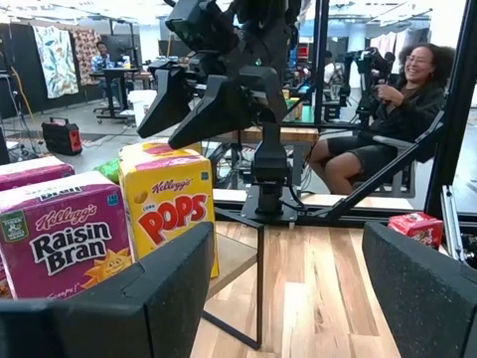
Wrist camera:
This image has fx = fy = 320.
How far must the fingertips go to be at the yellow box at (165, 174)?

approximately 190 mm

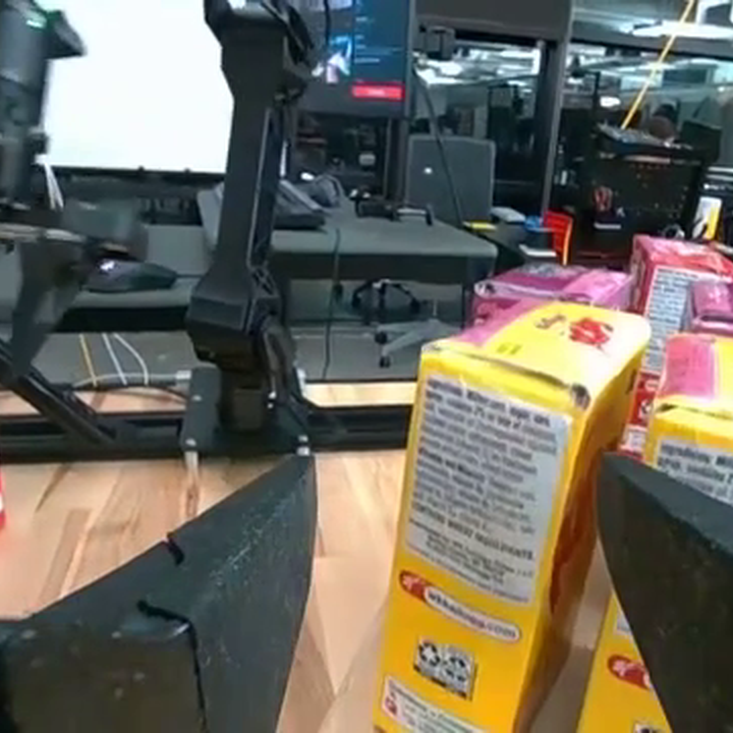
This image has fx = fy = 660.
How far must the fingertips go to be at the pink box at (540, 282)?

approximately 149 mm

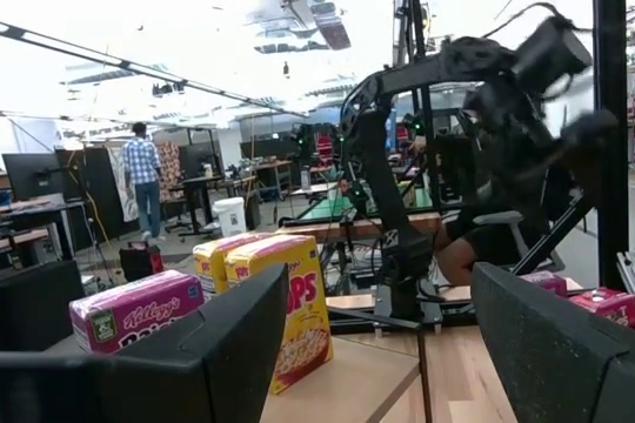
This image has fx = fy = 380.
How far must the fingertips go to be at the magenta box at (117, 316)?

approximately 199 mm

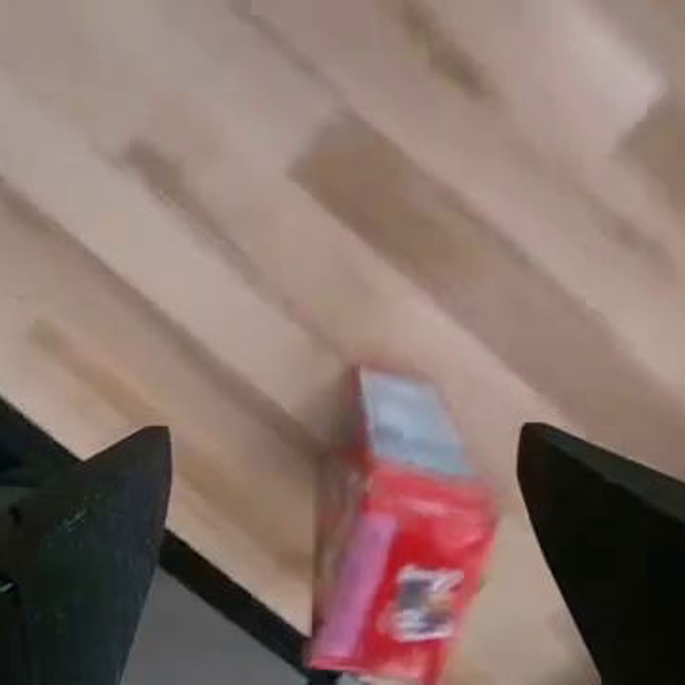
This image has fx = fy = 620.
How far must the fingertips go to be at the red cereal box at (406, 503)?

approximately 93 mm

